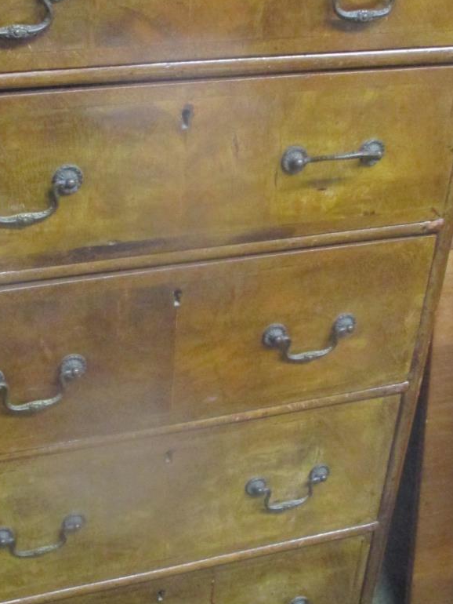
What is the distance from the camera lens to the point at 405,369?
3.67ft

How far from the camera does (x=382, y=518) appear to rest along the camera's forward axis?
4.01ft

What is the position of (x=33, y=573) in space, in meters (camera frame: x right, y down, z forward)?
(-0.22, 0.31, 1.06)

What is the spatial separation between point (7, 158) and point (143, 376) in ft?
0.91

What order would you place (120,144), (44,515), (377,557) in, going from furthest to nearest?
1. (377,557)
2. (44,515)
3. (120,144)

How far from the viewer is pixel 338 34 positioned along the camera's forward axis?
0.89 m

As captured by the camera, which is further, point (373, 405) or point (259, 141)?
point (373, 405)

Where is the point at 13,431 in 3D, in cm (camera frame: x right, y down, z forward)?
(-22, 13, 96)

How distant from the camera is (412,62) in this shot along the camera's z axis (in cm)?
94

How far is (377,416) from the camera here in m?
1.14

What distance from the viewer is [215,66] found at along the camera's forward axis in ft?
2.83

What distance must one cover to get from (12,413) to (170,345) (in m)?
0.17

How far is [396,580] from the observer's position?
6.16 feet

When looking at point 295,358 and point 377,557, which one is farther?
point 377,557

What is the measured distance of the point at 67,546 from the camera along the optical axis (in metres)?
1.06

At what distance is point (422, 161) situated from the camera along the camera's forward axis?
99cm

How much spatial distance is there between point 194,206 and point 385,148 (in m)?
0.20

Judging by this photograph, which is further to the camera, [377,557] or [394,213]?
[377,557]

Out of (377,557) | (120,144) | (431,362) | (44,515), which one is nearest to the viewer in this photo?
(120,144)

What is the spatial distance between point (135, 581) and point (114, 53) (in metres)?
0.62

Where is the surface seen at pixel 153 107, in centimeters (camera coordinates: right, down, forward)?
(-7, -17, 86)

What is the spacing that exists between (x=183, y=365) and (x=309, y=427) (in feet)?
0.64

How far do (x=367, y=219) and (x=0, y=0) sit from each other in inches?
16.8
